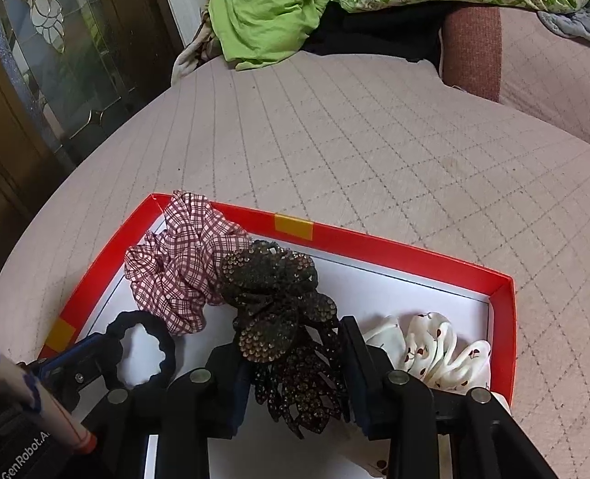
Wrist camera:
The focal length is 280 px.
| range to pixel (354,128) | 0.277 meters |
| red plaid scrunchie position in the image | (182,269) |
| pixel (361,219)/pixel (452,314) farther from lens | pixel (361,219) |
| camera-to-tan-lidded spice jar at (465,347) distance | not found |
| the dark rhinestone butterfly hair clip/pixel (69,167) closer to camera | the dark rhinestone butterfly hair clip |
